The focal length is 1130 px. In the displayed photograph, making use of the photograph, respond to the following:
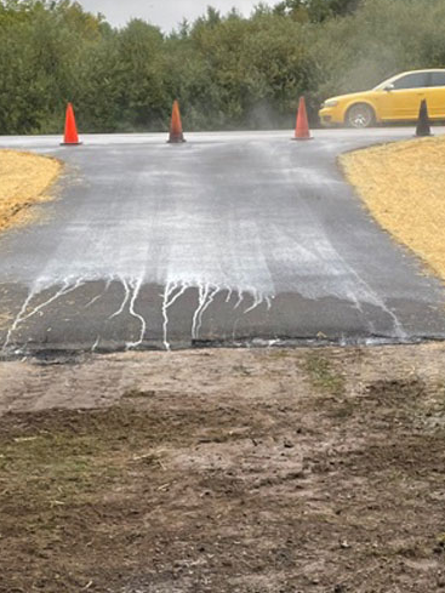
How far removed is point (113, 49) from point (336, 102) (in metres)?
15.0

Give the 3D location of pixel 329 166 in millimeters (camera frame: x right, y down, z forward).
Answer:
(1646, -2003, 17472)

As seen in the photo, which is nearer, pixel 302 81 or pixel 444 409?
pixel 444 409

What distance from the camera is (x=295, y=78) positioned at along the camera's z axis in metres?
39.5

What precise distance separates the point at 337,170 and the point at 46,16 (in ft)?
95.7

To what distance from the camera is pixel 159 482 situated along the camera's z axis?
5420 millimetres

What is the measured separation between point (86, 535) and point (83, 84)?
37.4 m

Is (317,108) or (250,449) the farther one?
(317,108)

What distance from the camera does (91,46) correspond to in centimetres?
4204

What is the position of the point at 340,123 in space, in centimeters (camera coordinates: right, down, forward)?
(299, -441, 2881)

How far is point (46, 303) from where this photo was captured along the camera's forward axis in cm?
938

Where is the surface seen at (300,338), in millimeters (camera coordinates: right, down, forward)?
(574, 314, 8387)

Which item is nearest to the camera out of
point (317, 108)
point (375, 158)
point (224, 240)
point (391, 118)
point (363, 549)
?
point (363, 549)

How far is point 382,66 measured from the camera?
3926 centimetres

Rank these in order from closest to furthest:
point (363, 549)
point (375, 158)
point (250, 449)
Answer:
point (363, 549), point (250, 449), point (375, 158)

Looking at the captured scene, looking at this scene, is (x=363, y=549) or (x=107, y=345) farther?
(x=107, y=345)

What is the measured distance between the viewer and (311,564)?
4.45 meters

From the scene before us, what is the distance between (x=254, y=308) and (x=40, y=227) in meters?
4.44

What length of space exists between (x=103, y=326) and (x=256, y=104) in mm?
31928

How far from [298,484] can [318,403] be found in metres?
1.45

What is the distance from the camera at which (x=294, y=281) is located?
33.0ft

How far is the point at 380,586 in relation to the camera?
4.25 metres

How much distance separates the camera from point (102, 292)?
31.9 ft
